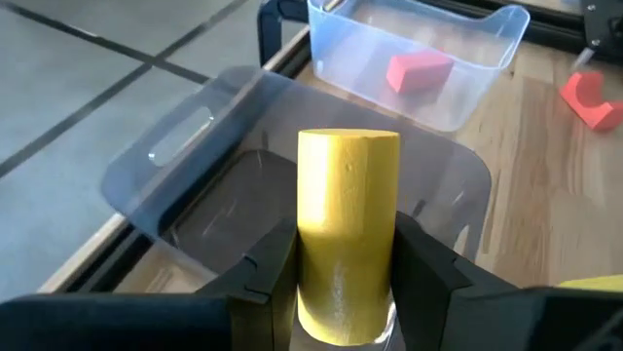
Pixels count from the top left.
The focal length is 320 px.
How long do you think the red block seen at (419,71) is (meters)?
0.06 meters
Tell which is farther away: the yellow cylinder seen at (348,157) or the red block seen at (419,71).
The red block
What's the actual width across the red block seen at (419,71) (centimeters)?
3 centimeters
